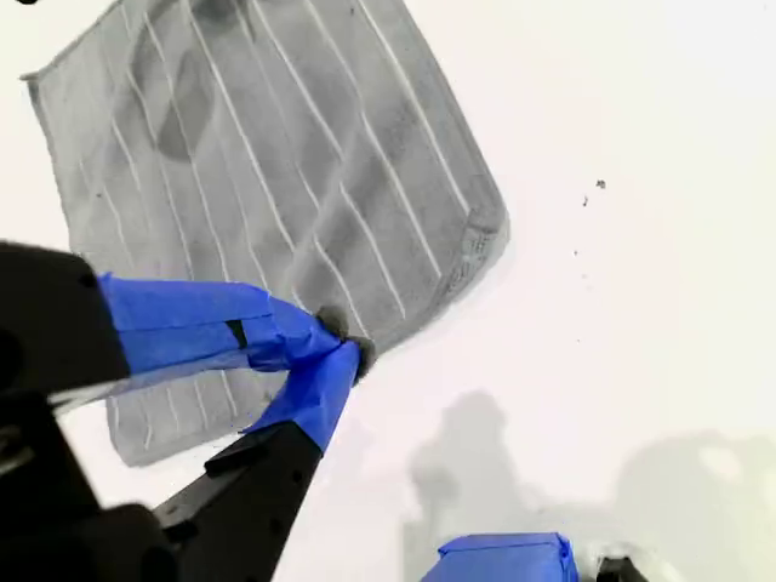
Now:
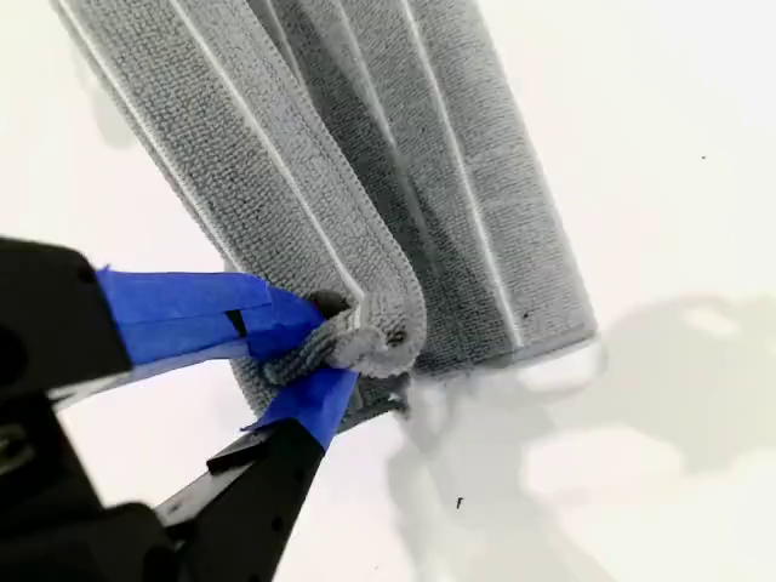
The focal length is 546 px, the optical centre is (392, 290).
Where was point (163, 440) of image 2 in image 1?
[89, 427]
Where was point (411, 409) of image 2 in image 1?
hidden
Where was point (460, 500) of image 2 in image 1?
hidden
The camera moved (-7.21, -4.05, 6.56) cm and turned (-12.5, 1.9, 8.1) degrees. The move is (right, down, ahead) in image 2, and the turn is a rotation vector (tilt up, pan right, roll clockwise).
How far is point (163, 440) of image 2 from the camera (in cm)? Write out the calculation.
Match in image 1: (89, 427)
Lens distortion: small
With the camera's turn undone = (89, 427) rotated by (12.5, -1.9, -8.1) degrees = (91, 348)
Parallax in y = 348 − 440 = -92 px
Pixels from centre = 348 − 290 = 58 px
Depth = (focal length × move down − pixels from centre × move ahead) ÷ parallax = (546 × (-4.05) − 58 × 6.56) ÷ (-92) = (-2211.3 − 380.48) ÷ (-92) = -2591.78 ÷ (-92) = 28.2 cm
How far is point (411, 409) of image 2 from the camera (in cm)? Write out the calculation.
Match in image 1: hidden, so can't triangulate
Depth by eye ≈ 21.6 cm
